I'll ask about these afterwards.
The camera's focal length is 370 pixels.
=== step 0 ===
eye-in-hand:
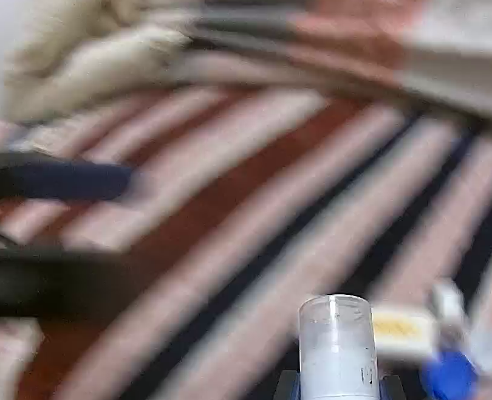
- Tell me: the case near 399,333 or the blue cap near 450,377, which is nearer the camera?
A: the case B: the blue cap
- B
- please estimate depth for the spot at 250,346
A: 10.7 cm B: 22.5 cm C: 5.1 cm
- B
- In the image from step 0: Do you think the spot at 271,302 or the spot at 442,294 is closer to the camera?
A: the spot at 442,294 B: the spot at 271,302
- A
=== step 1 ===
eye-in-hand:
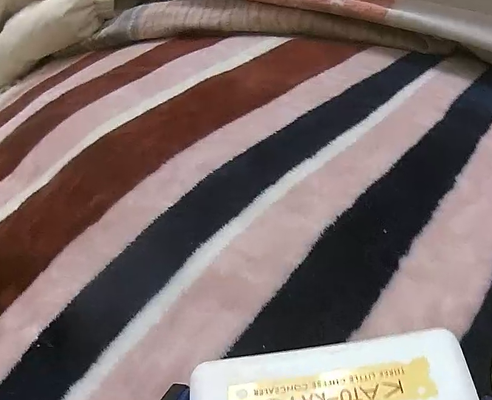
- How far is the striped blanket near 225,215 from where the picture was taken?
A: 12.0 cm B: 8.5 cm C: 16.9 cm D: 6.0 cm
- C
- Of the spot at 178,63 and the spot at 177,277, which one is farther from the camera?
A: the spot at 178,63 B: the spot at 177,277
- A
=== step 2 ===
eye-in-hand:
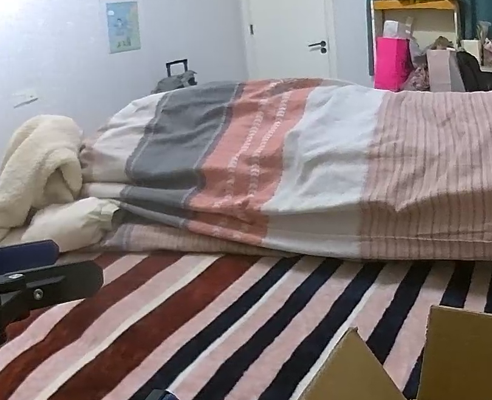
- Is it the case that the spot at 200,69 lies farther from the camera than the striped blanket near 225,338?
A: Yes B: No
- A
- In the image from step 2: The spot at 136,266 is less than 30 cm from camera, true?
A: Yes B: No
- B
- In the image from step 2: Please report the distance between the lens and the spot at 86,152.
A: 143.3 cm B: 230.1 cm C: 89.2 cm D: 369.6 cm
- C
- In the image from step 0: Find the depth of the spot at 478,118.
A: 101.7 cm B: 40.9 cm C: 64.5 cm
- B
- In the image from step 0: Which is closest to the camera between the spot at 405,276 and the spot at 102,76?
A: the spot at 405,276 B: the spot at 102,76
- A
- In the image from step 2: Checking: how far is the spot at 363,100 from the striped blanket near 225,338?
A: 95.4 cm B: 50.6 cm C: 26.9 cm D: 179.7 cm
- B
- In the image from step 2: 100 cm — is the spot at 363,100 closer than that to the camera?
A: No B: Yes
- B
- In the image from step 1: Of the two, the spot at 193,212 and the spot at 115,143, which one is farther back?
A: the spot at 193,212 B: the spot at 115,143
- B
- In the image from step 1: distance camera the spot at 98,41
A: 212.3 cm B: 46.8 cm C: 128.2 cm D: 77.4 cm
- B
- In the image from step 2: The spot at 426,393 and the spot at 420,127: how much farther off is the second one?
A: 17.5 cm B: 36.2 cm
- B
